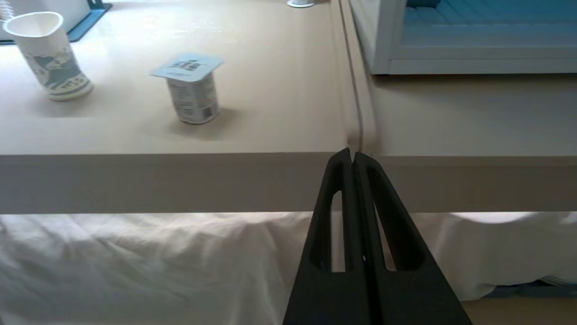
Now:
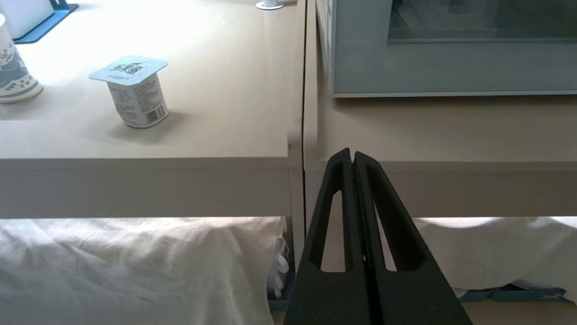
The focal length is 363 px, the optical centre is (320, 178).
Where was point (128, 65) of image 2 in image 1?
[185, 62]
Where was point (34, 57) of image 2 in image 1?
[82, 56]
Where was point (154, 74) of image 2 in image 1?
[212, 71]
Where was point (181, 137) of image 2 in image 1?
[237, 132]
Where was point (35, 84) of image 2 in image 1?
[87, 82]
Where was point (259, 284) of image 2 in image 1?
[289, 280]
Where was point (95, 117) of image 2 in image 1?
[150, 114]
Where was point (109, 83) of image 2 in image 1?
[170, 80]
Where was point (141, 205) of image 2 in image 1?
[195, 200]
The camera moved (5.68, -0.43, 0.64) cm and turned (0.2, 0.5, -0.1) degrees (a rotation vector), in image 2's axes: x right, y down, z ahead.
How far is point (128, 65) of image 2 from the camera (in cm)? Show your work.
Match in image 1: (185, 62)
Lens distortion: small
Corrected for the turn = (185, 62) rotated by (-0.2, -0.5, 0.1) degrees = (182, 63)
Disparity in x = 182 − 128 = 54 px
Pixels from centre = 182 − 320 = -138 px
Depth = (focal length × move right − pixels from centre × move ahead) / disparity = (363 × 5.68 − (-138) × 0.64) / 54 = (2061.84 − (-88.32)) / 54 = 2150.16 / 54 = 39.8 cm
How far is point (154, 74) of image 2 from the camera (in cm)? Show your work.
Match in image 1: (212, 71)
Lens distortion: small
Corrected for the turn = (212, 71) rotated by (-0.2, -0.5, 0.1) degrees = (209, 72)
Disparity in x = 209 − 154 = 55 px
Pixels from centre = 209 − 320 = -111 px
Depth = (focal length × move right − pixels from centre × move ahead) / disparity = (363 × 5.68 − (-111) × 0.64) / 55 = (2061.84 − (-71.04)) / 55 = 2132.88 / 55 = 38.8 cm
